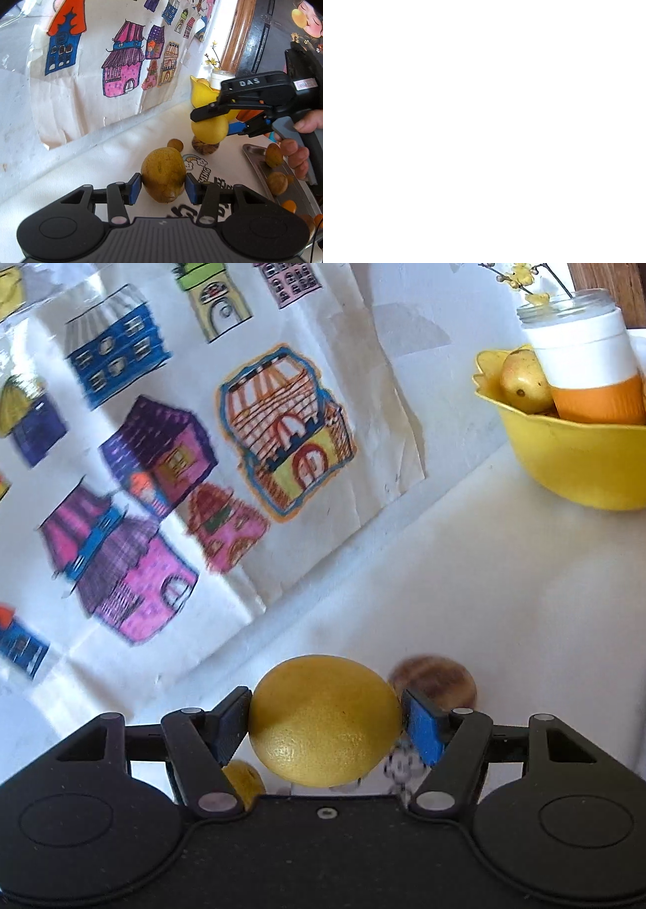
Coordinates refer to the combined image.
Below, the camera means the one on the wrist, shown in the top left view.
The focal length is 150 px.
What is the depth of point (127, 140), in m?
0.248
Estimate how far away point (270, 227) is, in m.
0.044
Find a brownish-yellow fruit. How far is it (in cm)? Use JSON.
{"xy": [163, 173], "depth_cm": 12.7}
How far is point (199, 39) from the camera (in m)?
0.388
